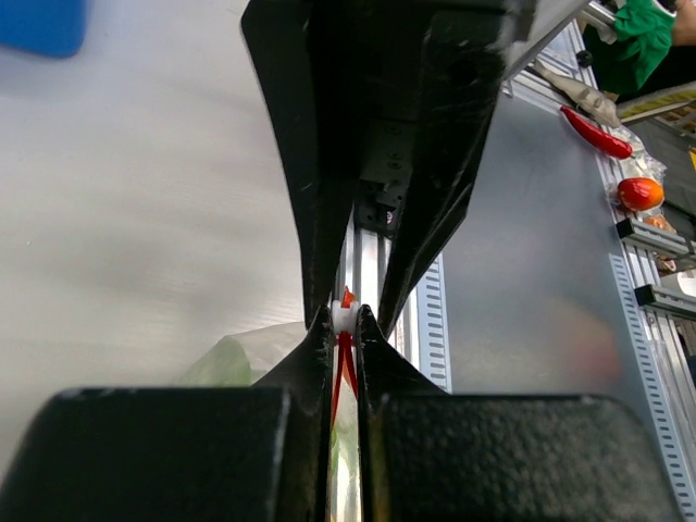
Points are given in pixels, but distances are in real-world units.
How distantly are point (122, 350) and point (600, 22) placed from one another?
134.2cm

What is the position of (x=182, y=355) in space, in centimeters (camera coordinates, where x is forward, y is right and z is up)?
(34.7, -13.9, -7.4)

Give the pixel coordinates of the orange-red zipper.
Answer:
[345,364]

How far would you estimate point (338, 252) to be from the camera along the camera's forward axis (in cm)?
17.4

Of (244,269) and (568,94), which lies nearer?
(244,269)

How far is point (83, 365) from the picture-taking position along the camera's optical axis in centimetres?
31.4

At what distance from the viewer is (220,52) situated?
49.5cm

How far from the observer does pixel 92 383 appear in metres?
0.312

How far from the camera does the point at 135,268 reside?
1.176ft

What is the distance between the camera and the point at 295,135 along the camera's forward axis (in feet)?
0.473

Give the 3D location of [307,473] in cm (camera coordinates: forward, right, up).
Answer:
(5.6, -0.6, -2.7)

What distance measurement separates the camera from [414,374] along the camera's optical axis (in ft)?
0.292

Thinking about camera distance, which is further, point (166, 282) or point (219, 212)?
point (219, 212)

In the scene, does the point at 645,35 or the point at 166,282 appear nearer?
the point at 166,282

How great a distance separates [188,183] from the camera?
1.348 feet

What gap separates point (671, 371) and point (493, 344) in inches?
13.64

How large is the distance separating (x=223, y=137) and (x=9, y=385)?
28.8cm

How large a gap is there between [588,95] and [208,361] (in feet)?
2.797
